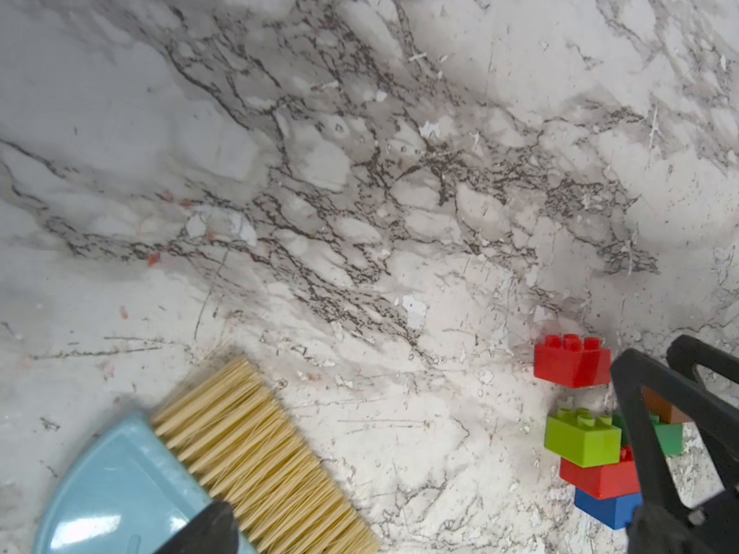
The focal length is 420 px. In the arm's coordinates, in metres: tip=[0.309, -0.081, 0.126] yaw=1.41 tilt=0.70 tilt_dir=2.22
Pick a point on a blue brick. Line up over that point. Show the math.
Blue brick: at (607, 506)
Going straight down, the gripper lands at: (305, 402)
Offset right in the image ≈ 0.174 m
Offset up in the image ≈ -0.076 m
Image right, in the arm's axes = (cos(yaw), sin(yaw)) = (cos(1.41), sin(1.41)) = (0.160, 0.987)
Image up, in the arm's axes = (-sin(yaw), cos(yaw)) = (-0.987, 0.160)
Move = offset right * image right + offset up * image up = 0.174 * (0.160, 0.987) + (-0.076) * (-0.987, 0.160) = (0.103, 0.160) m
Goal = tip + move = (0.309, -0.081) + (0.103, 0.160) = (0.412, 0.079) m
Distance to move = sqrt(0.103^2 + 0.160^2) = 0.190 m
Lined up already (within 0.02 m)? 0.190 >= 0.02, so no
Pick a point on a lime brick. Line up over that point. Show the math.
Lime brick: at (581, 438)
Going straight down, the gripper lands at: (305, 402)
Offset right in the image ≈ 0.148 m
Offset up in the image ≈ -0.032 m
Image right, in the arm's axes = (cos(yaw), sin(yaw)) = (cos(1.41), sin(1.41)) = (0.160, 0.987)
Image up, in the arm's axes = (-sin(yaw), cos(yaw)) = (-0.987, 0.160)
Move = offset right * image right + offset up * image up = 0.148 * (0.160, 0.987) + (-0.032) * (-0.987, 0.160) = (0.055, 0.141) m
Goal = tip + move = (0.309, -0.081) + (0.055, 0.141) = (0.364, 0.060) m
Distance to move = sqrt(0.055^2 + 0.141^2) = 0.151 m
Lined up already (within 0.02 m)? 0.151 >= 0.02, so no
